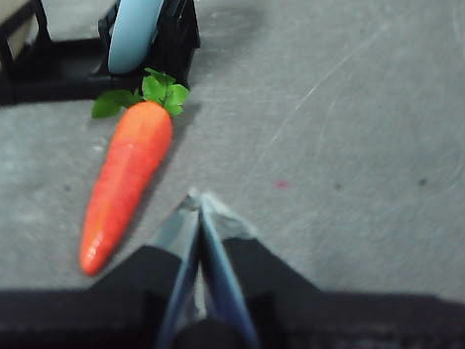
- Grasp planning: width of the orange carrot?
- Probably around 1.3 inches.
